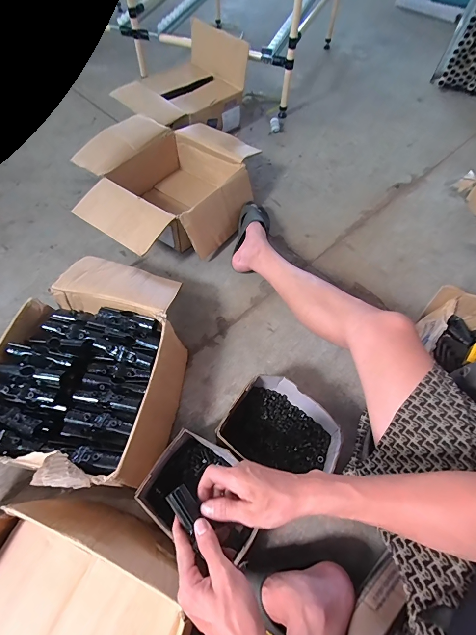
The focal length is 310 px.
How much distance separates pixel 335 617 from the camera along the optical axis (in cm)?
42.4

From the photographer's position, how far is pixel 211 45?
3.634ft

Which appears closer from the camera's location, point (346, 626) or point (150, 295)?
point (346, 626)

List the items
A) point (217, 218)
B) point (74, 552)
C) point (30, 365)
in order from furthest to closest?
point (217, 218) > point (30, 365) > point (74, 552)

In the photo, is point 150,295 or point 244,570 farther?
point 150,295

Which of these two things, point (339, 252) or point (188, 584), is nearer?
point (188, 584)

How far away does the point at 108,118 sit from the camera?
4.088 ft

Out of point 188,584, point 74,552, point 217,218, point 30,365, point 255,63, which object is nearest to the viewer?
point 188,584

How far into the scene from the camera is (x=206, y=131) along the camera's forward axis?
3.290 ft

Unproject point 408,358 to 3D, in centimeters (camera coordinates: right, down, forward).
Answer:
(27.3, 6.6, 49.9)

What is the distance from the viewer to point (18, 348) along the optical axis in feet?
2.012

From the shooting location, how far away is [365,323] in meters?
0.569

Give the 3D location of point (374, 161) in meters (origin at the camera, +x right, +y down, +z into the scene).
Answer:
(0.500, -0.570, 1.140)

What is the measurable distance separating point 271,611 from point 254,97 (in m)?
1.635

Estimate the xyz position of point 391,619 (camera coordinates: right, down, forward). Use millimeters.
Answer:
(207, 408, 421)

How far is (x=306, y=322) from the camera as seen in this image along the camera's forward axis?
0.676m

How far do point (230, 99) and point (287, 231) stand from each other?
1.844 feet

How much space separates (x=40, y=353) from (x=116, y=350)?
0.138m

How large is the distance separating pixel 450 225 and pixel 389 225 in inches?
8.38

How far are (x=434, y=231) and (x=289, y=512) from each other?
0.993 meters

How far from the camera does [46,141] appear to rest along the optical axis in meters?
1.160

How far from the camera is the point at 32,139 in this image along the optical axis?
1.179 metres

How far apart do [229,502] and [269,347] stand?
0.424 meters
